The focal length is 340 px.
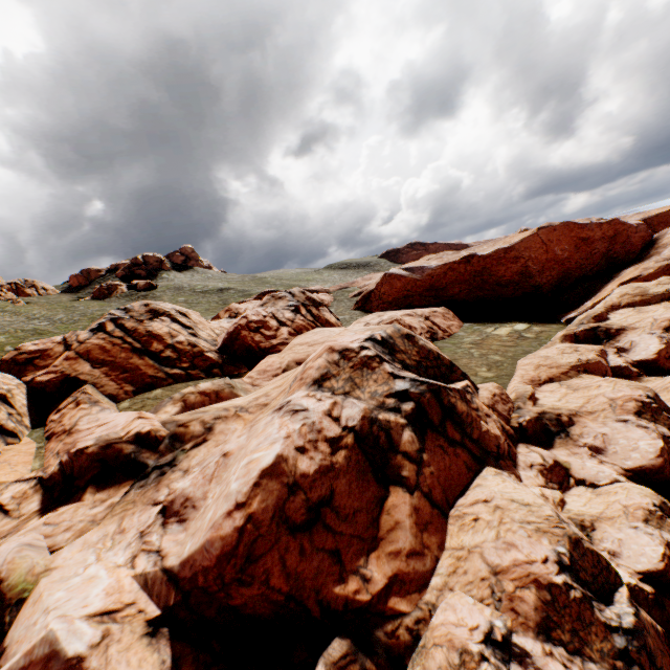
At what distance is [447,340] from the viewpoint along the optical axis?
33719mm

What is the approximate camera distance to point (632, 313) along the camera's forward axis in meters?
25.6

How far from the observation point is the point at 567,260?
43.3m

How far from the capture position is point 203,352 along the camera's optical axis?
30.8m

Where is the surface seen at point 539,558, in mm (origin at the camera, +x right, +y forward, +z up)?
(5064, 8289, -5530)

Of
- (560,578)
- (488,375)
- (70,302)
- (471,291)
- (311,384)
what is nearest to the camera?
(560,578)

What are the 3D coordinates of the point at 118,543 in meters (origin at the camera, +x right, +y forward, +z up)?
(-7.60, 11.78, -7.34)

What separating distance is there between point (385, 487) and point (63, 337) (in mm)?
31418

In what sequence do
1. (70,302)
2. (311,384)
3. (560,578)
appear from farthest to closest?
1. (70,302)
2. (311,384)
3. (560,578)

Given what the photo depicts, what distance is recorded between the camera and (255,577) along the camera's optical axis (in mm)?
8328

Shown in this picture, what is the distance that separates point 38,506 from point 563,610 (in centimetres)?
2021

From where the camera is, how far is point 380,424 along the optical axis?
11852mm

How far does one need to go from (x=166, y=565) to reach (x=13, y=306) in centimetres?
6959

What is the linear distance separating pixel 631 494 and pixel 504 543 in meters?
6.70

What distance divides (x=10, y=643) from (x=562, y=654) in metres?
13.9

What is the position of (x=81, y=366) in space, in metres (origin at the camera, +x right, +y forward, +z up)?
(-20.18, 26.62, -2.54)

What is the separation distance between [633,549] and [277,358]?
77.7 ft

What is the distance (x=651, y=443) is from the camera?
44.8ft

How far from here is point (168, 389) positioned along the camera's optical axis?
27.3 meters

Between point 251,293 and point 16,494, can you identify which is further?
point 251,293

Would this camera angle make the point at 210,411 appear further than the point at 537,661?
Yes

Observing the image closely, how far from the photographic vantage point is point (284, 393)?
16.3 m
